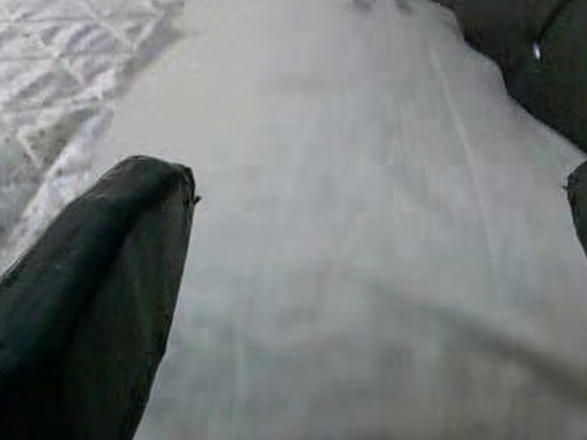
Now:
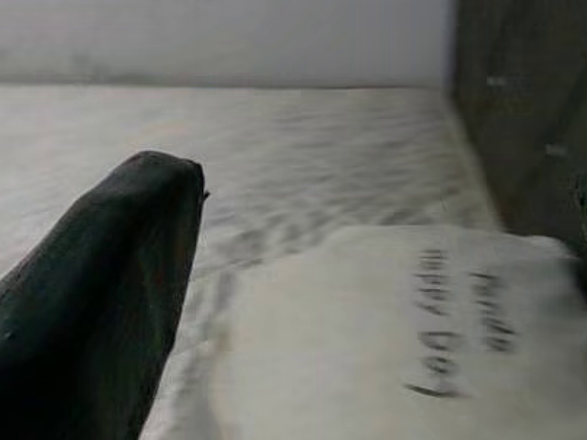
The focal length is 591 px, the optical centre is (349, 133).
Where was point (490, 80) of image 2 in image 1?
out of view
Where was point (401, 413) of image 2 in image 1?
[330, 13]
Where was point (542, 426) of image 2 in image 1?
[426, 37]
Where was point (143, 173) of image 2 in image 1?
on the gripper
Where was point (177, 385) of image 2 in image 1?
[115, 68]
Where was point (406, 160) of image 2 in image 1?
out of view
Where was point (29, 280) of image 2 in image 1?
on the gripper
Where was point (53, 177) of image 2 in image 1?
out of view
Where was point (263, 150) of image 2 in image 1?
out of view
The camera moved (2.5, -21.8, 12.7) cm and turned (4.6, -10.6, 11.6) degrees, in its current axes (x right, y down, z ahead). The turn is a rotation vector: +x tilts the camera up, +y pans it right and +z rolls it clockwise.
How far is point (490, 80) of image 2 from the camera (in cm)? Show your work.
In image 1: out of view, so can't triangulate
Estimated depth ≈ 87.0 cm
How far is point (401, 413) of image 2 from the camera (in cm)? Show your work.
In image 1: (330, 13)
Lens distortion: small
With the camera's turn undone = (330, 13) rotated by (-4.6, 10.6, -11.6) degrees = (420, 56)
Parallax in y = 56 - 413 = -357 px
Pixels from centre = 56 - 133 = -77 px
Depth = (focal length × move down - pixels from centre × move ahead) / parallax = (591 × (-21.8) - (-77) × 12.7) / (-357) = (-12883.8 - (-977.9)) / (-357) = -11905.9 / (-357) = 33.3 cm
